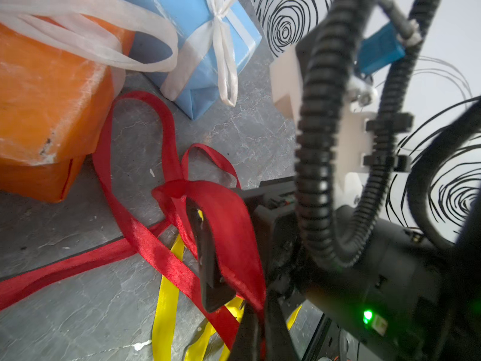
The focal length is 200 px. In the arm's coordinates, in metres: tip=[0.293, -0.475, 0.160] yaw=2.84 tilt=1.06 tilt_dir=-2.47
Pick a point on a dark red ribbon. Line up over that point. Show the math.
Dark red ribbon: at (149, 244)
Where the gripper would land: (224, 290)
Offset right in the picture ≈ -0.010 m
Offset up in the picture ≈ 0.028 m
Picture right, in the arm's axes = (cos(yaw), sin(yaw)) = (cos(2.84), sin(2.84)) = (-0.955, 0.297)
Picture up, in the arm's axes = (-sin(yaw), cos(yaw)) = (-0.297, -0.955)
Move = offset right · picture right + offset up · picture up = -0.010 · (-0.955, 0.297) + 0.028 · (-0.297, -0.955) = (0.001, -0.030) m
New position = tip + move = (0.293, -0.475) + (0.001, -0.030) = (0.294, -0.505) m
Distance to move = √(0.001² + (-0.030)²) = 0.030 m
Lined up before the move (within 0.02 m)? 0.030 ≥ 0.02, so no
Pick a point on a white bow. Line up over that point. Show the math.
White bow: at (224, 56)
Where the gripper would land: (224, 290)
Offset right in the picture ≈ 0.007 m
Offset up in the picture ≈ 0.198 m
Picture right, in the arm's axes = (cos(yaw), sin(yaw)) = (cos(2.84), sin(2.84)) = (-0.955, 0.297)
Picture up, in the arm's axes = (-sin(yaw), cos(yaw)) = (-0.297, -0.955)
Move = offset right · picture right + offset up · picture up = 0.007 · (-0.955, 0.297) + 0.198 · (-0.297, -0.955) = (-0.065, -0.187) m
New position = tip + move = (0.293, -0.475) + (-0.065, -0.187) = (0.228, -0.662) m
Distance to move = √((-0.065)² + (-0.187)²) = 0.198 m
Lined up before the move (within 0.02 m)? 0.198 ≥ 0.02, so no
